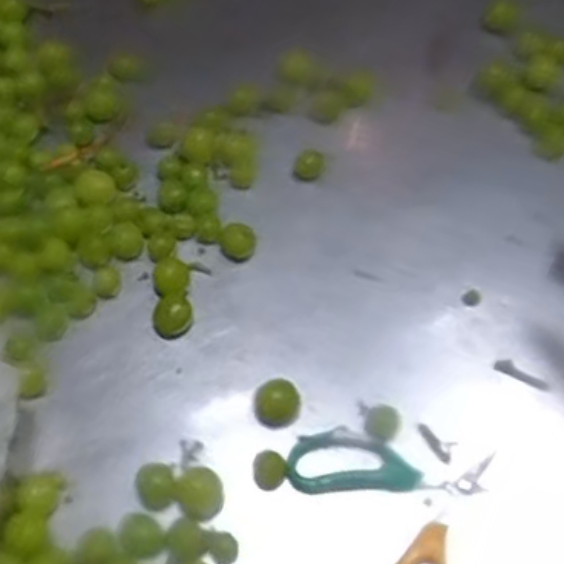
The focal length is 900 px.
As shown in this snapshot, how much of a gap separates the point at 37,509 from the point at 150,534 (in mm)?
74

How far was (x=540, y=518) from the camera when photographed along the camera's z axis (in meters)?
0.575

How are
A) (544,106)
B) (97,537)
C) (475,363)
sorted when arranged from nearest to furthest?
(97,537) → (475,363) → (544,106)

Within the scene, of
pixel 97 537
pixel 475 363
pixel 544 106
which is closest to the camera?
pixel 97 537

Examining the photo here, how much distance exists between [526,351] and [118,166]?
1.056ft

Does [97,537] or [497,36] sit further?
[497,36]

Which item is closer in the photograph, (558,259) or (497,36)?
(558,259)

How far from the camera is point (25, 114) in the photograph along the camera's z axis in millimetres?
692

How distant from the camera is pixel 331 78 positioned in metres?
0.713

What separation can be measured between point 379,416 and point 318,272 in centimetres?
11.4

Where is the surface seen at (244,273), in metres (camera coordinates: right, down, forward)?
(-0.027, -0.006, 0.644)

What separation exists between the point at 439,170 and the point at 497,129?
0.058 m

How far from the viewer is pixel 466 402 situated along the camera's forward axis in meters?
0.606

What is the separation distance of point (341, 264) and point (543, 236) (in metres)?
0.145

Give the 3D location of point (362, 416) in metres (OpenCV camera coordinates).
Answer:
(0.053, 0.088, 0.605)

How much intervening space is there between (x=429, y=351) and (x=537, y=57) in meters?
0.254

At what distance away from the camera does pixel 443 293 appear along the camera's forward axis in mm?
638

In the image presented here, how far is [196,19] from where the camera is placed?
29.99 inches

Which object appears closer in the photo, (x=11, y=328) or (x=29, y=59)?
(x=11, y=328)

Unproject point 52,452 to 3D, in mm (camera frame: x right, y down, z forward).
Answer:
(-152, 113, 591)

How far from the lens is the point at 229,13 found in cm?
76.8

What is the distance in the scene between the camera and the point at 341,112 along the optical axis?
719 mm

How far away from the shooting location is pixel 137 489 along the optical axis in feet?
1.864
